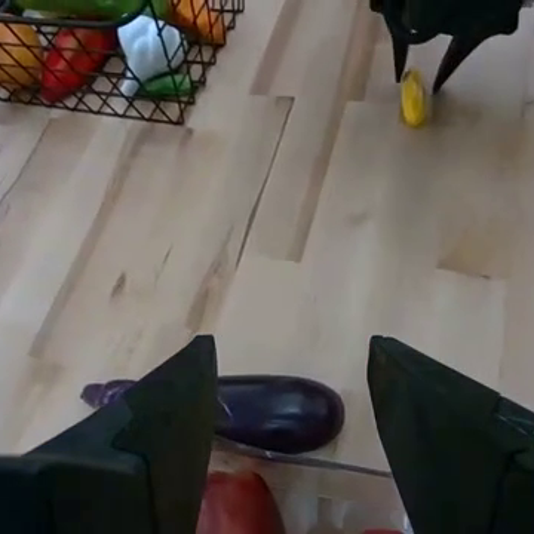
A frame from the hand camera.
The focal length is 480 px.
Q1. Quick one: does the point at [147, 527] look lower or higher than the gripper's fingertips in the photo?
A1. lower

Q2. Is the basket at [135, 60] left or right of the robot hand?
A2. left

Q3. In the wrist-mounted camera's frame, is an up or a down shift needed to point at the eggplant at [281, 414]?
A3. down

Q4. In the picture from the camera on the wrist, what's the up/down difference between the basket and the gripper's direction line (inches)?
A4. 3.4 in up

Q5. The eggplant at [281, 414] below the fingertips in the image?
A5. yes

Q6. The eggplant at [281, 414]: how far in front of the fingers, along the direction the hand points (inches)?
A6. 4.6 in

